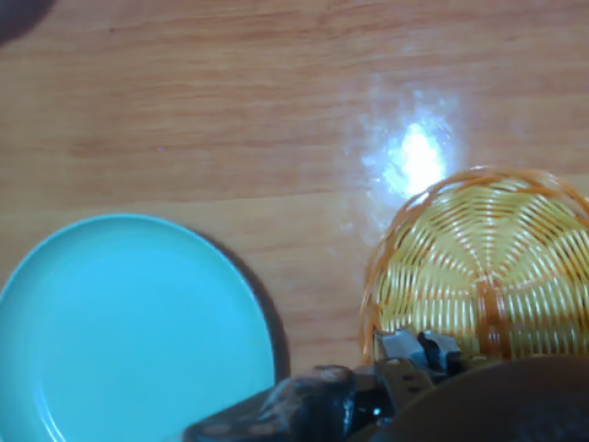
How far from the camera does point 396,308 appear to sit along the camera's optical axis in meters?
0.318

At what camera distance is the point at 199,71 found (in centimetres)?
37.7

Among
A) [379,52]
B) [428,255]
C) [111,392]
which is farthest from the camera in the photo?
[111,392]

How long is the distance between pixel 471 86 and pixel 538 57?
0.041 meters

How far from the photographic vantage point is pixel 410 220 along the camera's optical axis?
30.7cm

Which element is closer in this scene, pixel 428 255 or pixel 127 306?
pixel 428 255

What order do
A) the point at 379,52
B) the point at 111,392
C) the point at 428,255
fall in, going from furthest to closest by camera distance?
the point at 111,392, the point at 379,52, the point at 428,255

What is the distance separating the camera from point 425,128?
1.111 feet

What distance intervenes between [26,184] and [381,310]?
0.878 feet

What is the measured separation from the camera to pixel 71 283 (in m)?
0.387

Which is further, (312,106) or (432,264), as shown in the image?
(312,106)

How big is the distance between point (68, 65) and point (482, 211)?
0.299m

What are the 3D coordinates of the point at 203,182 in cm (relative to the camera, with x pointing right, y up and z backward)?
(-6.1, 2.6, -37.3)

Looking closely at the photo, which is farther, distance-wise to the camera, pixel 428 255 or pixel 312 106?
pixel 312 106

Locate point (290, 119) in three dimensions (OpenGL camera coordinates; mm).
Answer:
(-3, 65, -360)

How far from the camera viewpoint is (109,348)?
380mm

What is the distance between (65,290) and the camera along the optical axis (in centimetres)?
38.8

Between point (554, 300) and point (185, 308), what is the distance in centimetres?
22.6

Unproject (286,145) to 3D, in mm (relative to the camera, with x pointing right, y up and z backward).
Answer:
(-5, 49, -360)

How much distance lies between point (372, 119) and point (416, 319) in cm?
12.6

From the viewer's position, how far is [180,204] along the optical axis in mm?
376

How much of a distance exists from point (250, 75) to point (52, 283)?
0.640ft

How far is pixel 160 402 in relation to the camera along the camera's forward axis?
370mm
